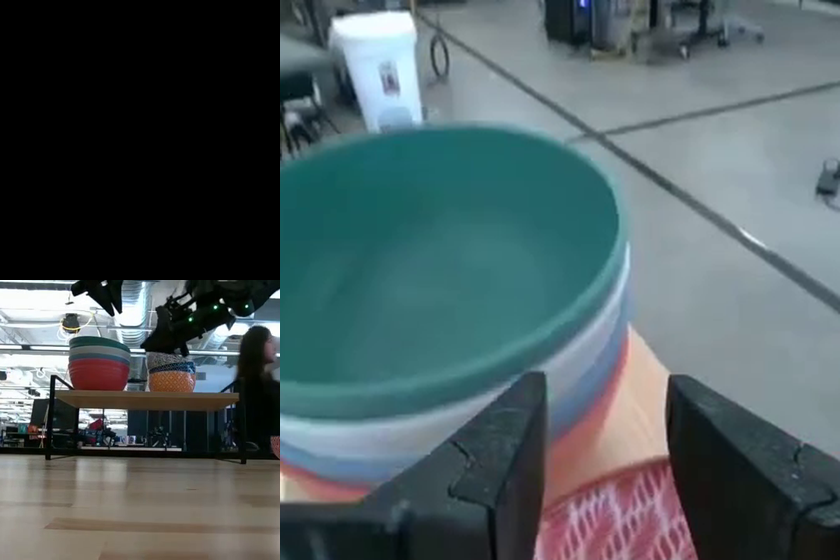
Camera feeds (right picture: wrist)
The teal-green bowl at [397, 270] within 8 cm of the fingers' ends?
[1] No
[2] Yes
1
